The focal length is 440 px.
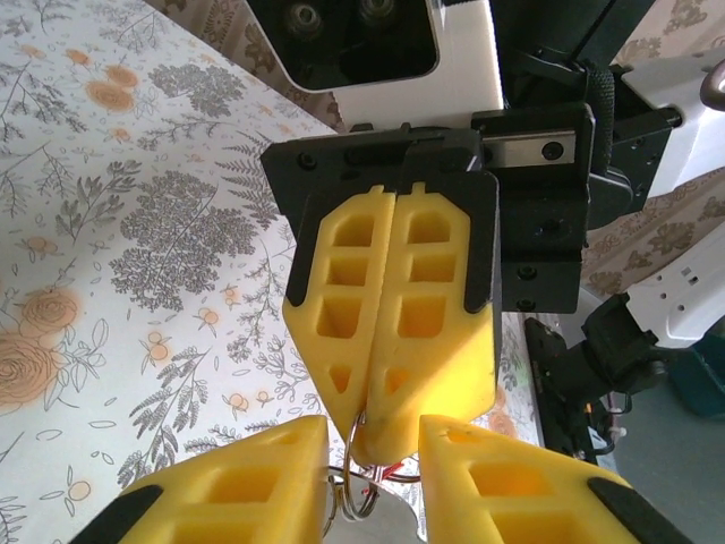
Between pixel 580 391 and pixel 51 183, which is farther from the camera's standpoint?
pixel 580 391

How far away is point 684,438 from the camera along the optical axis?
65.1cm

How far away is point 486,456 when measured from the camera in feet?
0.233

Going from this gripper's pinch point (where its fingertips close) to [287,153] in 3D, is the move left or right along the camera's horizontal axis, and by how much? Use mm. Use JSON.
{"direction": "left", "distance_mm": 27}

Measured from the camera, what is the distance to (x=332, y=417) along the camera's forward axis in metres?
0.094

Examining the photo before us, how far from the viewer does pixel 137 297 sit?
1.005ft

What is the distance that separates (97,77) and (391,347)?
18.30 inches

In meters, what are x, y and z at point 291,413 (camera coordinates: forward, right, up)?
(0.319, -0.054, -0.102)

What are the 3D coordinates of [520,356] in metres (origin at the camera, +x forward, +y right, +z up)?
(0.542, 0.190, -0.103)

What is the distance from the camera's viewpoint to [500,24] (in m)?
0.167

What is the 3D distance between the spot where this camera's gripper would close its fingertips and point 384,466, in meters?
0.008

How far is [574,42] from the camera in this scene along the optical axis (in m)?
0.173

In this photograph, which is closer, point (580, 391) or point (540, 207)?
point (540, 207)

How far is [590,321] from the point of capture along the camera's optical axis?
0.480 metres

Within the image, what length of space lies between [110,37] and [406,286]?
529 millimetres

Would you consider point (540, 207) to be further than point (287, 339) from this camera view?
No

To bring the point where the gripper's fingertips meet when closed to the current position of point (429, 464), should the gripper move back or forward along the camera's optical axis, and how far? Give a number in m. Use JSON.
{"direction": "back", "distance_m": 0.017}

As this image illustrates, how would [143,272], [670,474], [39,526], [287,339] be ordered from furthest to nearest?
[670,474] → [287,339] → [143,272] → [39,526]

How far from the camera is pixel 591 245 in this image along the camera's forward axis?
0.772m

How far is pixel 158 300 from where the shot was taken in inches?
12.34

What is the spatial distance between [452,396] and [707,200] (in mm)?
798

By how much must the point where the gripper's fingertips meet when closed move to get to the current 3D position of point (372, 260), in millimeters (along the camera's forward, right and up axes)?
(14, 0, 37)

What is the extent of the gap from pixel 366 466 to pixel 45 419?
0.226m

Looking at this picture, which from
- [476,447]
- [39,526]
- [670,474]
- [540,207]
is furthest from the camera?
[670,474]

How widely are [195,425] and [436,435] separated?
240mm

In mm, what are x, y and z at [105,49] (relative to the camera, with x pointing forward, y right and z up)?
(452, -270, 231)

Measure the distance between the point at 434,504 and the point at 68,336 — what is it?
0.270m
